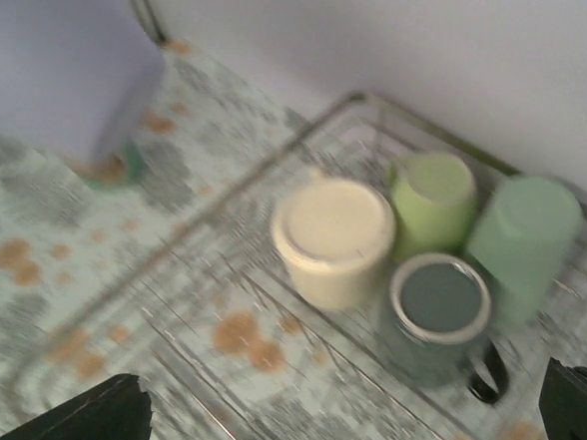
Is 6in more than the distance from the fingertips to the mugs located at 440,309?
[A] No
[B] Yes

[A] No

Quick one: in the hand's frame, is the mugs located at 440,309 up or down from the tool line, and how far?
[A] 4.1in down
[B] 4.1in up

[A] 4.1in down

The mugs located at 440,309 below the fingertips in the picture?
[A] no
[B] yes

[A] no

